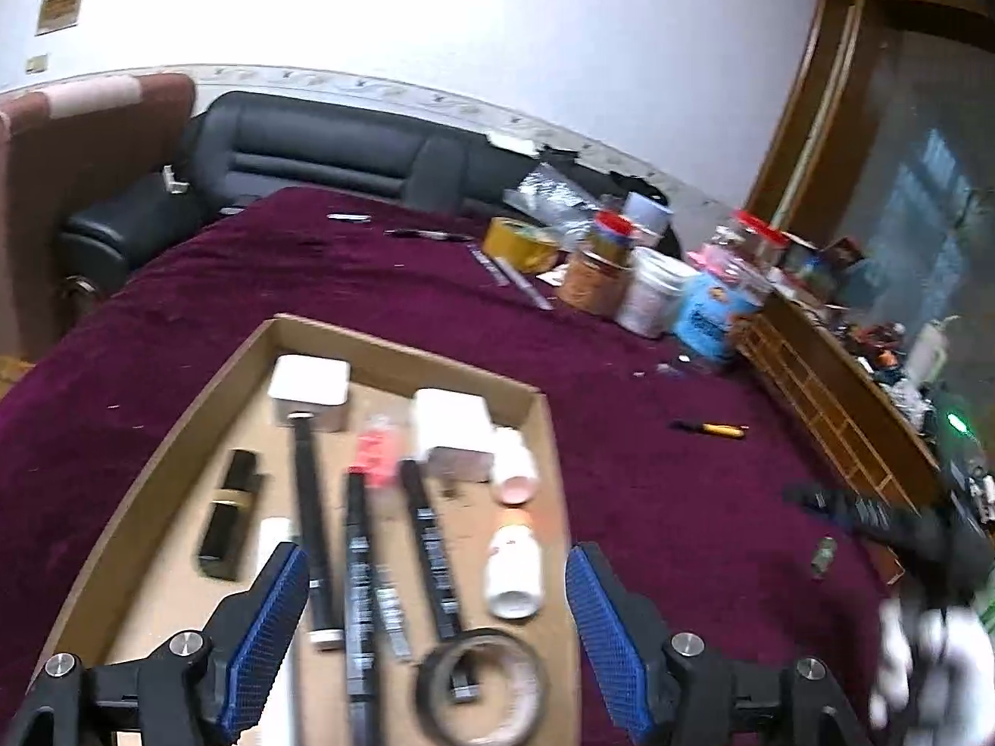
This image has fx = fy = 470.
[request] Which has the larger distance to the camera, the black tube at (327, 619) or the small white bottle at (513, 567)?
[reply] The small white bottle sits farther back.
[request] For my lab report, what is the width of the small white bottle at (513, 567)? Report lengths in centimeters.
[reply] It measures about 2.8 cm.
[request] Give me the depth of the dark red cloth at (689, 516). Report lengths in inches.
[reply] Roughly 13.0 in from the viewpoint.
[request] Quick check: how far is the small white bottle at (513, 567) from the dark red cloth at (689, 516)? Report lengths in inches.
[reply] Around 7.9 in, point to point.
